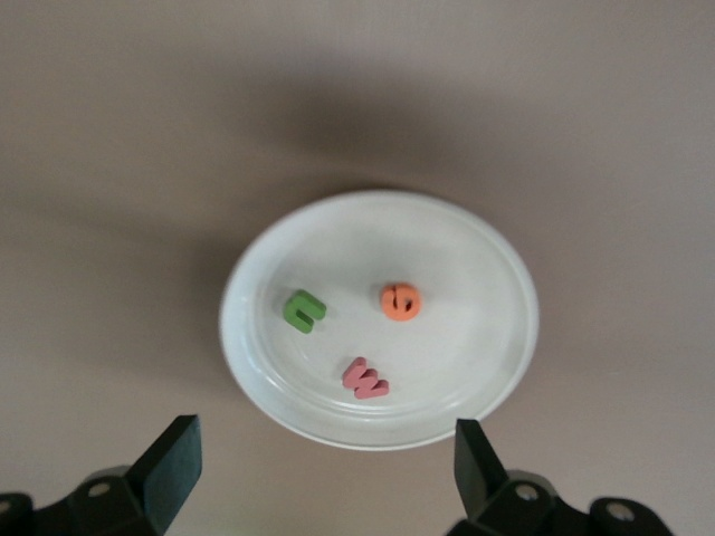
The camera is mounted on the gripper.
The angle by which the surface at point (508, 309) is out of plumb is 58°.
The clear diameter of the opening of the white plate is 19.0 centimetres.
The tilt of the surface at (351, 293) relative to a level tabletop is 1°.
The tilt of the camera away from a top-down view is 26°.
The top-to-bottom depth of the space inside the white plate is 2.1 centimetres.
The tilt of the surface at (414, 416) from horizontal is 27°.
